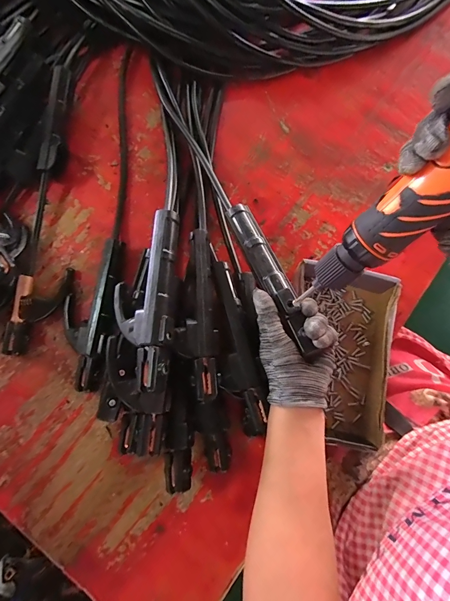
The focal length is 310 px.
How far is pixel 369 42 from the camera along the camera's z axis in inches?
18.60

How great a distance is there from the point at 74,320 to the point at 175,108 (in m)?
0.333

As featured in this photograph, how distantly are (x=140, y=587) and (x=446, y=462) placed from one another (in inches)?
14.17

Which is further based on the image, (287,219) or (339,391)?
(287,219)

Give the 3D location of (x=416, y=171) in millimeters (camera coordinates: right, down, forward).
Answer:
(117, -79, 189)

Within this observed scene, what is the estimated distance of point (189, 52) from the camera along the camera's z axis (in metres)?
0.466

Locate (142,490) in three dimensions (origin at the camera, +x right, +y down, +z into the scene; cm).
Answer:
(-10.2, 23.4, 38.2)

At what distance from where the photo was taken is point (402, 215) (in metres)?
0.205

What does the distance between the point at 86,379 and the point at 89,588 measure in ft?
0.768

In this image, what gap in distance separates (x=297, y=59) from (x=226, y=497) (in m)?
0.627

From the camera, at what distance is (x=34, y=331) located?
405mm

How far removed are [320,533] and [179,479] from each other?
0.148 m

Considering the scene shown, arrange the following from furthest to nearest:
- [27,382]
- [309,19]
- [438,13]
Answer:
[438,13] → [309,19] → [27,382]

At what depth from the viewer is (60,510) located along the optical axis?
0.371 meters

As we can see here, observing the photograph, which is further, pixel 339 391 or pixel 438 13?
pixel 438 13

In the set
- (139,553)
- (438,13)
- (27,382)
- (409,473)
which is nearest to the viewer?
(409,473)

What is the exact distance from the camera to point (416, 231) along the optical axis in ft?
0.681

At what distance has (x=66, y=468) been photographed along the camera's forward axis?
0.373m

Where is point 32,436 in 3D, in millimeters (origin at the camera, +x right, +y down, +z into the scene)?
(-240, 169, 385)

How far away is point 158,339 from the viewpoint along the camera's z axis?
305mm

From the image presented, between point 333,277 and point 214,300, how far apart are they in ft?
0.483

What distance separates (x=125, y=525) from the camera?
37.3 cm
